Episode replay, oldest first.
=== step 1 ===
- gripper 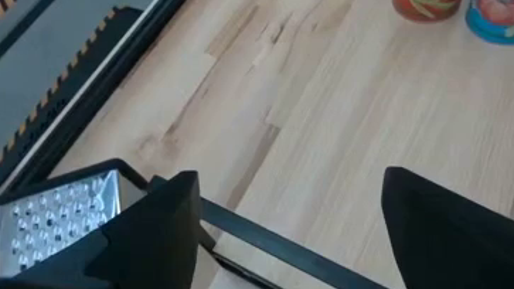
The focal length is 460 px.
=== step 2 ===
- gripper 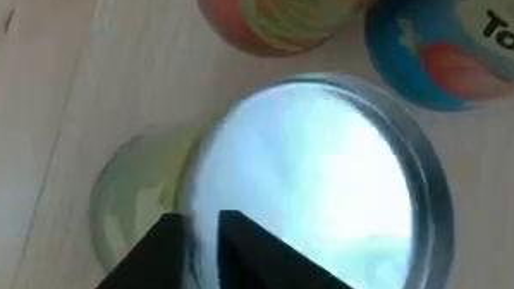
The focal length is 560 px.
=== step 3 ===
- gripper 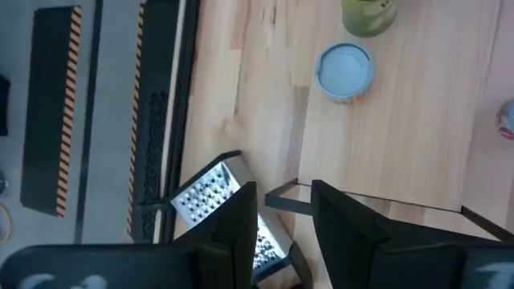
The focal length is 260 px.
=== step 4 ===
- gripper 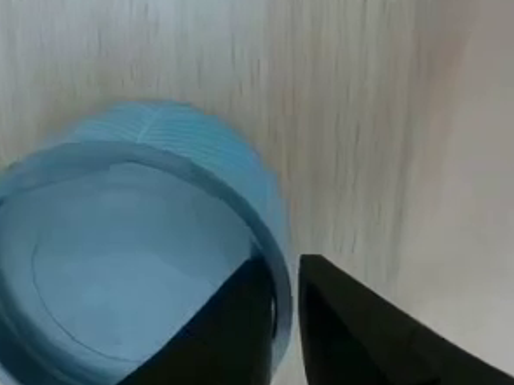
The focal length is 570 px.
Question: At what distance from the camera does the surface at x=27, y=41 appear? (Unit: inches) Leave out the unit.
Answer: 4.8

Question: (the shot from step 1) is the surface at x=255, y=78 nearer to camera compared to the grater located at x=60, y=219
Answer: no

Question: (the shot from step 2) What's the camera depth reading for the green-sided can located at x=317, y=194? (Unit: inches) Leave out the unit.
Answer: 4.8

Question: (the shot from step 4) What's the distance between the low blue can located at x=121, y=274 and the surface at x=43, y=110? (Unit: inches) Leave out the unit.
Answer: 1.7

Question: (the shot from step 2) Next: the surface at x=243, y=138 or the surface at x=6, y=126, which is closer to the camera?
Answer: surface at x=243, y=138

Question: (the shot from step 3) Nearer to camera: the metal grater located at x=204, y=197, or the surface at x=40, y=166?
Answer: metal grater located at x=204, y=197

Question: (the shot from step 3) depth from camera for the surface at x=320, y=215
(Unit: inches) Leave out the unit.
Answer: 3.7

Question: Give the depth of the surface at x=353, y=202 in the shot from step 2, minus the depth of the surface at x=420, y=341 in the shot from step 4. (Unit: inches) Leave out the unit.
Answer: 2.1

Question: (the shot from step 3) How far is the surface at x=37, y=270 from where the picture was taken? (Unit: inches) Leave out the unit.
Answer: 1.4

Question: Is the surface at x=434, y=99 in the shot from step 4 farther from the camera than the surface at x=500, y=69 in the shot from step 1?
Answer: no

